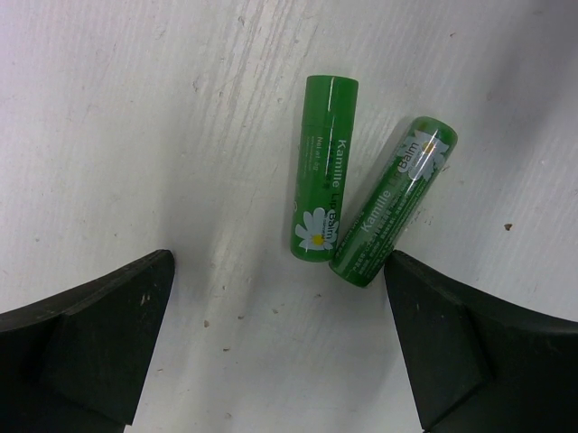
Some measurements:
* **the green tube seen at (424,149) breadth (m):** 0.016
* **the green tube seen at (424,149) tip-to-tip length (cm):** 6.8
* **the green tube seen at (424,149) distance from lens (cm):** 12.5
